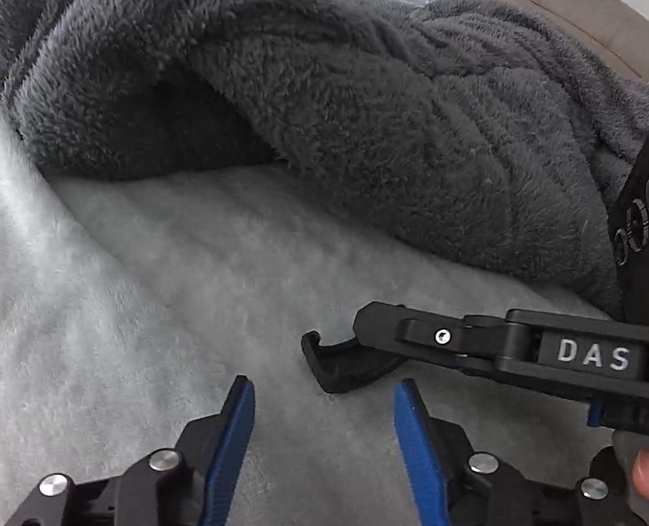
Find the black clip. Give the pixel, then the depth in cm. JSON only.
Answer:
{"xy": [349, 366], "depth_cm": 14.6}

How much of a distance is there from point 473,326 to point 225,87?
13.2 cm

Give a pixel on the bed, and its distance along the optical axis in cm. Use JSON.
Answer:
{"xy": [72, 312], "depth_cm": 11.9}

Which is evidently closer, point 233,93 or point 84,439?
point 84,439

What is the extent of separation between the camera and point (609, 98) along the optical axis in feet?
0.915

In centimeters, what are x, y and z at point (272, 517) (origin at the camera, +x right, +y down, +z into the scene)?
(-1.6, 7.7, 10.0)

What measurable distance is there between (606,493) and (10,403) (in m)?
0.165

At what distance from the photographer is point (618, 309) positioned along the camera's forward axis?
0.907ft

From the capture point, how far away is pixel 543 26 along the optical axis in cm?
30.5

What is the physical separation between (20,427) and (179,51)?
0.145 metres

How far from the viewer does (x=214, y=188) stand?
20.6 centimetres

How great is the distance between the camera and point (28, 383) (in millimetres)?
97

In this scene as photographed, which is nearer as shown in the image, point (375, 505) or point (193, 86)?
point (375, 505)

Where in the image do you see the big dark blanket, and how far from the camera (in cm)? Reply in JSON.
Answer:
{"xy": [327, 77], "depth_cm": 15.0}

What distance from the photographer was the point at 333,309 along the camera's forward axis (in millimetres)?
177

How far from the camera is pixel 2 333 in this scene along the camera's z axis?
10.4cm

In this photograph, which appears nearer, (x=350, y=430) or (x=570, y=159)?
(x=350, y=430)

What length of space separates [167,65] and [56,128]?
0.057m

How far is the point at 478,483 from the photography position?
66 mm

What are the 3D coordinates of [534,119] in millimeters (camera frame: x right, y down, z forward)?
(153, -107, 244)
